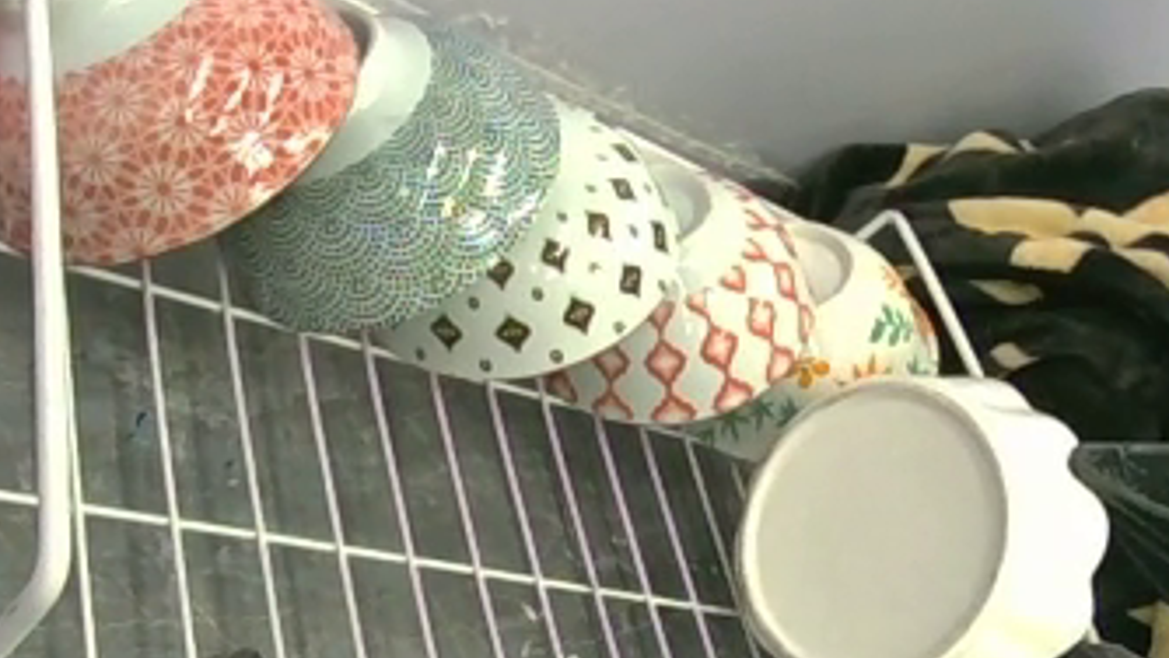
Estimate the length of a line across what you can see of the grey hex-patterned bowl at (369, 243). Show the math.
Real size ~ 10.8 cm
Edges: (286, 325), (527, 76)
Apparent size = sqrt((527 - 286)**2 + (325 - 76)**2) = 347 px
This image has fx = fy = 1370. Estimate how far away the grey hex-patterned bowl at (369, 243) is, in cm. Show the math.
Distance from the camera = focal length * real size / apparent size = 1370 * 10.8 / 347 = 42.6 cm
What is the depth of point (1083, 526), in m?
0.477
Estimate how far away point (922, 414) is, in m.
0.497
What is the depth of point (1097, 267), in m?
0.696
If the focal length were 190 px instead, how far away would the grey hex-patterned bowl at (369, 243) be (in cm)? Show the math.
Distance from the camera = focal length * real size / apparent size = 190 * 10.8 / 347 = 5.9 cm
